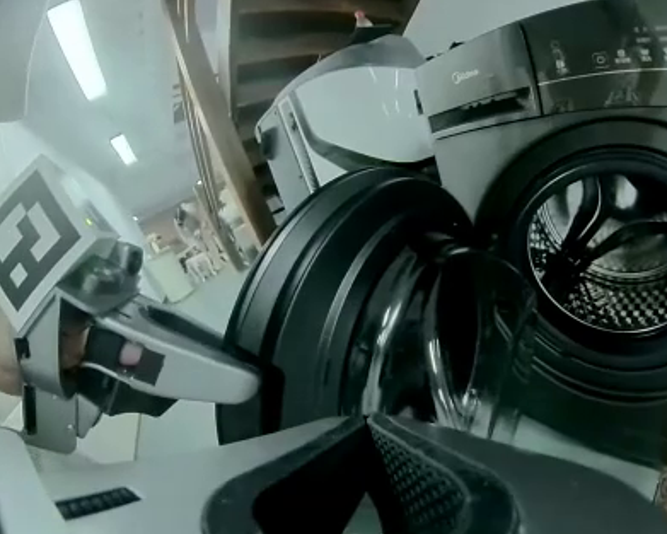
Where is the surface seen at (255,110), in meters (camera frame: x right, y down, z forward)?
(-0.514, -0.995, 1.514)

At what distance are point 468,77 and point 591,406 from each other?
675mm

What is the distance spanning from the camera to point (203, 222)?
145.35 inches

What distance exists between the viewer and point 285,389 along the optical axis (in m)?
0.164

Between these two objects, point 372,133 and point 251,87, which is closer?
point 372,133

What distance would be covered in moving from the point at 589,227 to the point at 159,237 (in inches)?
185.26

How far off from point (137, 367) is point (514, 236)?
0.504 m

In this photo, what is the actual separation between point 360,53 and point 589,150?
2.154 feet

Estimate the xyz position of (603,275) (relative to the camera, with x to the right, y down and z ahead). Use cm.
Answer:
(81.7, 0.9, 54.0)

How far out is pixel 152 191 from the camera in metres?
3.614

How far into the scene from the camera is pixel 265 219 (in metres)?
1.637

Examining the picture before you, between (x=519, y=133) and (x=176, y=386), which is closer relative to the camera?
(x=176, y=386)

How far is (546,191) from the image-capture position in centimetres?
30.2

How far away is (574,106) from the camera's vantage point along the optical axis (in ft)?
0.687

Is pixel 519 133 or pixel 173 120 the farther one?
pixel 173 120

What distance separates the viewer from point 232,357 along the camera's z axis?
0.155 metres

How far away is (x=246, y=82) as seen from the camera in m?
1.368

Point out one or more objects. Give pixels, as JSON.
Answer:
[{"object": "dark grey washing machine", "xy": [638, 197]}]
